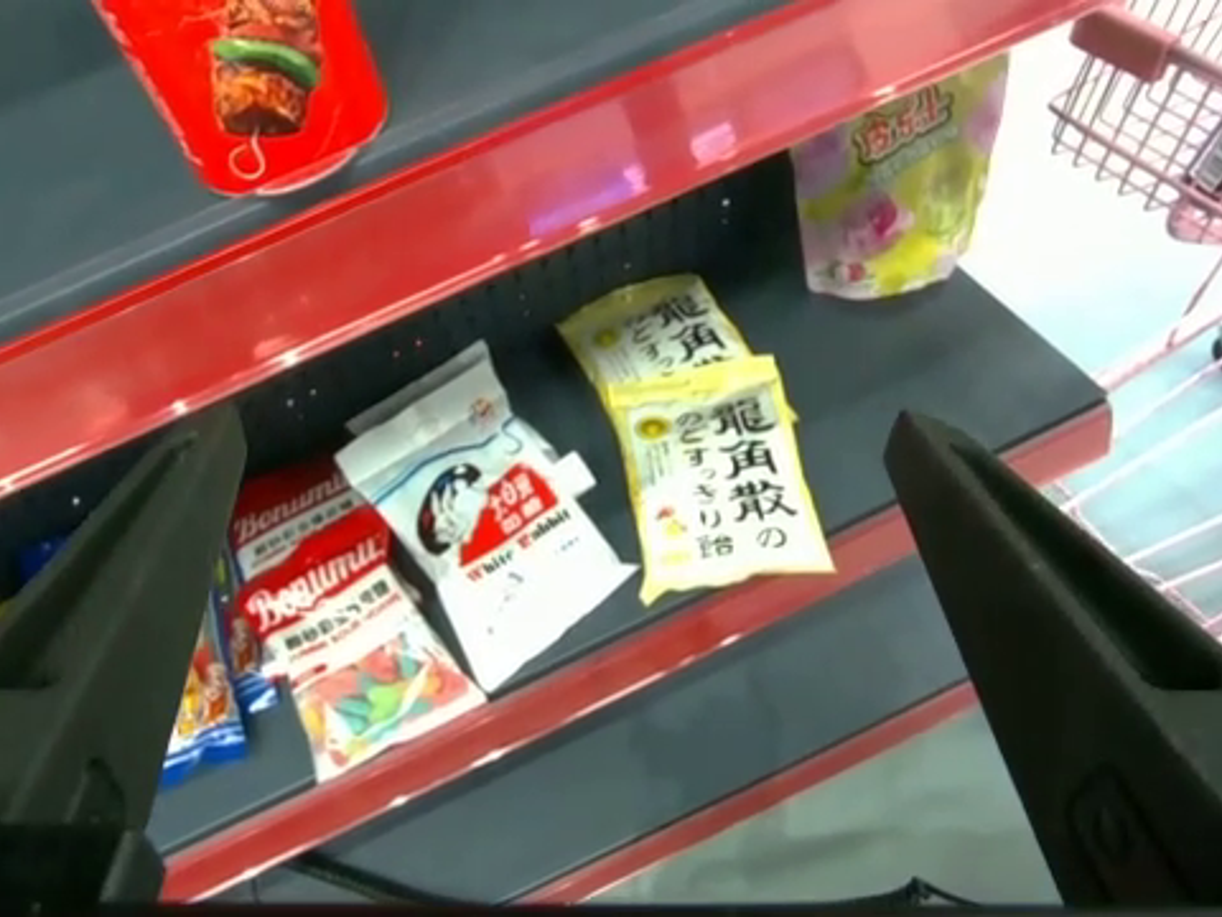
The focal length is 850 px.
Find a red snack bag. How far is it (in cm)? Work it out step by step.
Location: (258, 75)
Edges: (154, 96), (383, 96)
Span in pixels = 383 - 154 = 229 px
Actual span ≈ 6.5 cm
Depth = focal length · actual span / span in pixels = 850 · 6.5 / 229 = 24.1 cm
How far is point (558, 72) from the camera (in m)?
0.256
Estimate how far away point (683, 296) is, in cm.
72.8
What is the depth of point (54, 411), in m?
0.254
